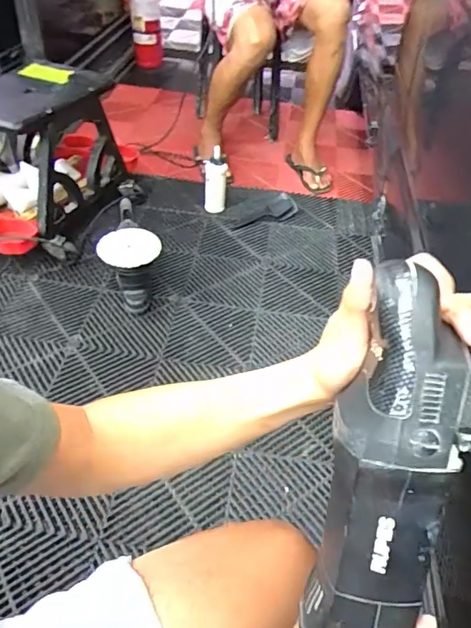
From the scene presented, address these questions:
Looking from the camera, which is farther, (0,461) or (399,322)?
(0,461)

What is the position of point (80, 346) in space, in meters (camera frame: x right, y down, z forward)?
(-0.341, 0.072, 1.076)

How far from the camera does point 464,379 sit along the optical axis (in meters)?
0.263

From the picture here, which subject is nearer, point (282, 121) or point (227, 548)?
point (227, 548)

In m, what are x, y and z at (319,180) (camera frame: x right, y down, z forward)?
(0.287, -0.455, 1.668)

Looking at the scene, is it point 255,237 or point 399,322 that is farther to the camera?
point 255,237

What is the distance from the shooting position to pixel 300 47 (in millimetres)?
1680

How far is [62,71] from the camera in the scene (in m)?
1.307

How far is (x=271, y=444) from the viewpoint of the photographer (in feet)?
3.048

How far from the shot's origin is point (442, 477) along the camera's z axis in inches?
11.01

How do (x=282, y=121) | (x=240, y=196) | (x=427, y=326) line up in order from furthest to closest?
(x=282, y=121) > (x=240, y=196) > (x=427, y=326)

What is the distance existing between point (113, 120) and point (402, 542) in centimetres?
209.0

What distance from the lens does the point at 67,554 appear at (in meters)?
0.756

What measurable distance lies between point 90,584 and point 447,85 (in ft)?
6.170

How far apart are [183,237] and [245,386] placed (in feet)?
3.605

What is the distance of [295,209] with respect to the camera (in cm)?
149.2

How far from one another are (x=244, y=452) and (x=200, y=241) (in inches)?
28.33

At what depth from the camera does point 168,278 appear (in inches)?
49.73

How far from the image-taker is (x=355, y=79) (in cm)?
216.5

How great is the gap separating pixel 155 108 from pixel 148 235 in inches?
50.96

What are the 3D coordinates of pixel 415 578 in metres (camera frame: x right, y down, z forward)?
(0.114, 0.167, 0.309)

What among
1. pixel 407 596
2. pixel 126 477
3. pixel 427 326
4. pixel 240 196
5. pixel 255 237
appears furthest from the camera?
pixel 240 196

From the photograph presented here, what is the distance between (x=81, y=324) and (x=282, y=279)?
1.735 ft
